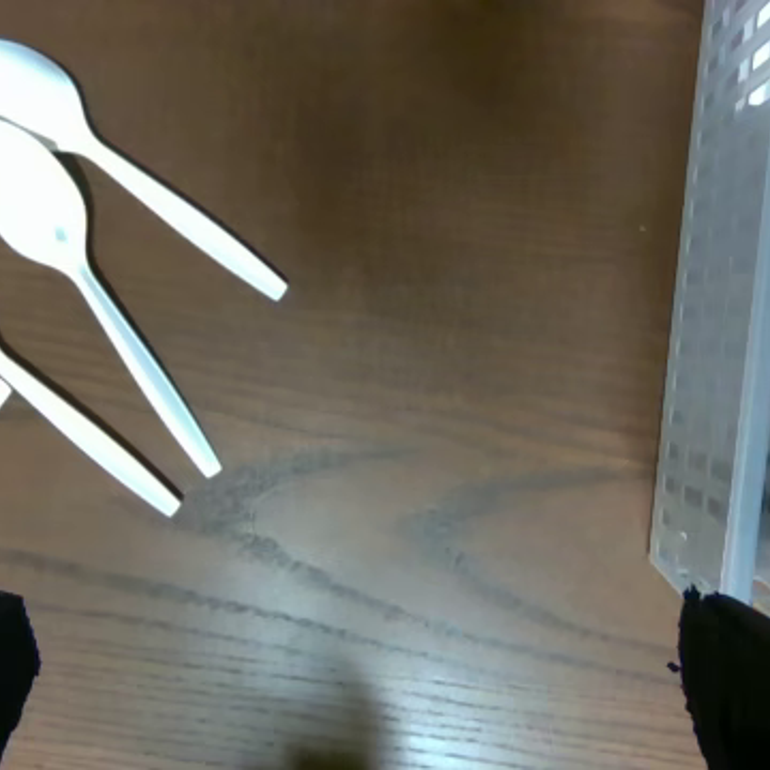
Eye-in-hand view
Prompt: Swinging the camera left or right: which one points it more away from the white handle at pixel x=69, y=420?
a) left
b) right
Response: b) right

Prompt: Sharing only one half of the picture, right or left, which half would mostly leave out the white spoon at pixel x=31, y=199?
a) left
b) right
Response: b) right

